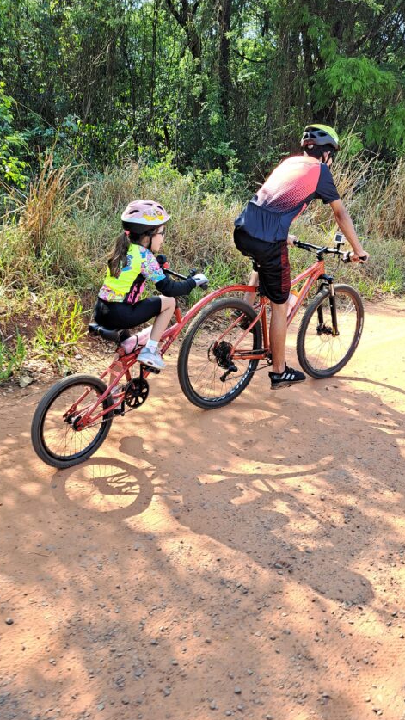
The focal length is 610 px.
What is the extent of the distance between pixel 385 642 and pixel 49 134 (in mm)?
9257

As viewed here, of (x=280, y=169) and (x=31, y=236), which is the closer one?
(x=280, y=169)

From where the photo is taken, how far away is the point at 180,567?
3.07m

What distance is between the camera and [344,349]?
18.4 ft

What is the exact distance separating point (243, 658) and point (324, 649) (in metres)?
0.36

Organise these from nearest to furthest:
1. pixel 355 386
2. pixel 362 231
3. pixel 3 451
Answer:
1. pixel 3 451
2. pixel 355 386
3. pixel 362 231

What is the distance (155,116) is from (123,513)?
9.96 m

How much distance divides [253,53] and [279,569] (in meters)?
11.9

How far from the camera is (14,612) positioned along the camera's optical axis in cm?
272

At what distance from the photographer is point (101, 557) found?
310cm

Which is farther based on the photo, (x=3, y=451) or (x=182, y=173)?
(x=182, y=173)

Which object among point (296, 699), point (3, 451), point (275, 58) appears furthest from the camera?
point (275, 58)

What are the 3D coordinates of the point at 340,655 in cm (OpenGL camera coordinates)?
(58, -125, -264)

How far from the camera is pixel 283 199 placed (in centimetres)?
432

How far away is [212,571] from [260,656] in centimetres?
54

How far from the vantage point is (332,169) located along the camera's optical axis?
976 centimetres

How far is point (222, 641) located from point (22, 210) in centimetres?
510

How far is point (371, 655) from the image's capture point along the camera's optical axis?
2663 mm

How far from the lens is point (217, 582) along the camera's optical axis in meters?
2.99

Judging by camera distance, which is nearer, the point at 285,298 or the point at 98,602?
the point at 98,602

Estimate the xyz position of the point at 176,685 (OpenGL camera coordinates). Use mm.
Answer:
(-102, -1274, -2447)

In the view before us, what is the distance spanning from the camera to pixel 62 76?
10.7 meters

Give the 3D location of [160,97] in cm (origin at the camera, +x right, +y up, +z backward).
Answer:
(-83, 515, -1180)
